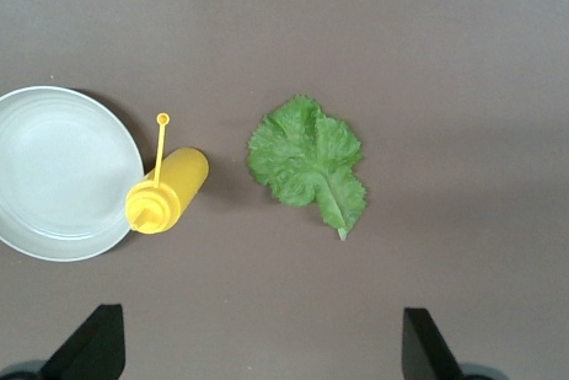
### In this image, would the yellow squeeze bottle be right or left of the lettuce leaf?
Left

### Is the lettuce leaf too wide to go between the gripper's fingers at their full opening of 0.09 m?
Yes

